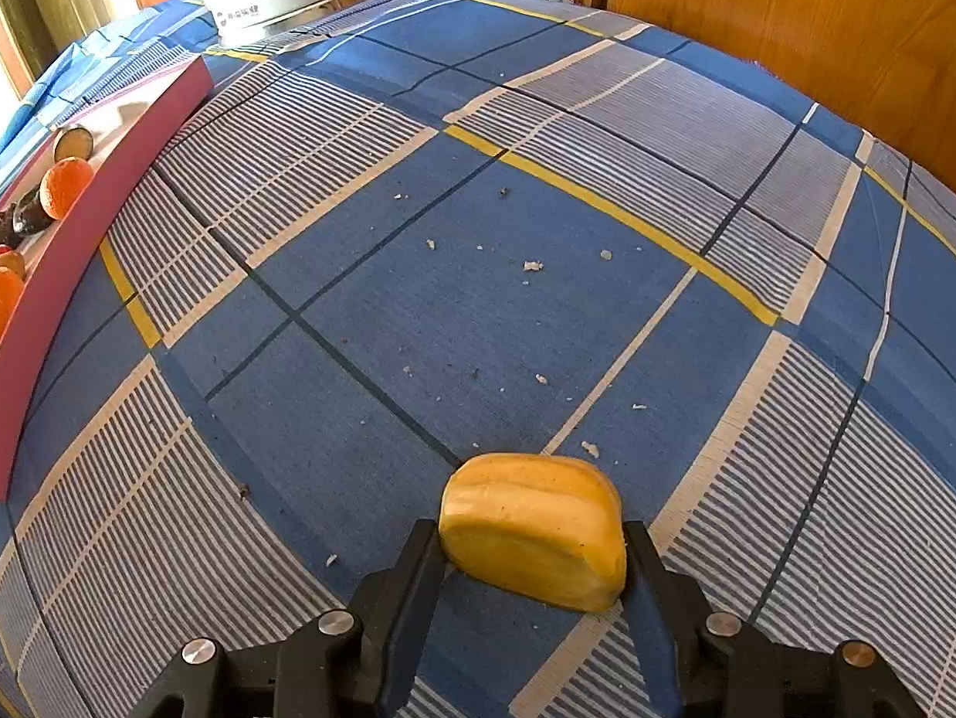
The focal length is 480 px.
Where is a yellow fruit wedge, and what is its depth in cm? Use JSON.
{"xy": [527, 523], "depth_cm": 10.0}
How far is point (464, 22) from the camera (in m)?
0.243
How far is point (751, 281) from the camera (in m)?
0.159
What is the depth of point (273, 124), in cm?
19.2
